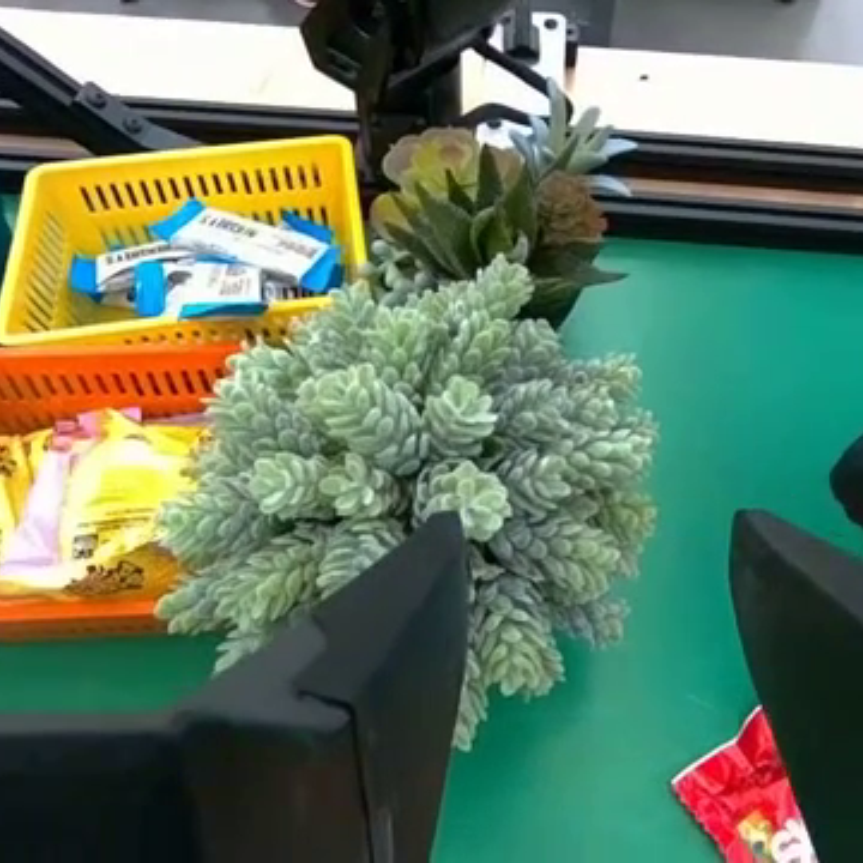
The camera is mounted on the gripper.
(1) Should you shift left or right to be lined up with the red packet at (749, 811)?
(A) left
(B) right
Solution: (B) right
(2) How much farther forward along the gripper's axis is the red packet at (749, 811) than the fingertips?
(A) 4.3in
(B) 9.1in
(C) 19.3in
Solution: (A) 4.3in
